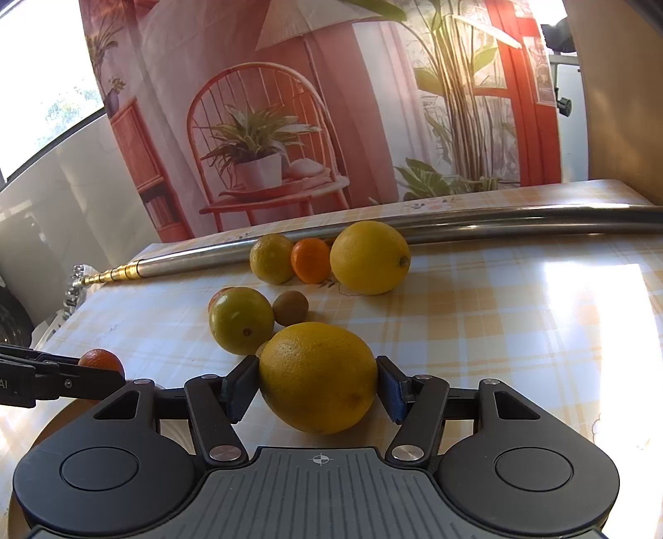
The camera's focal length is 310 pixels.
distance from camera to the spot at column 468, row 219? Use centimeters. 28.5 centimeters
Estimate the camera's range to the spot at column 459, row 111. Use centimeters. 57.4 centimeters
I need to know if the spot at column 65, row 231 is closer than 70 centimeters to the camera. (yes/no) No
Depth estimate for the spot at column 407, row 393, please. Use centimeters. 9.0 centimeters
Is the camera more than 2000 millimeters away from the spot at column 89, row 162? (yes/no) No
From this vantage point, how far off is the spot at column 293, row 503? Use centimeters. 4.4 centimeters
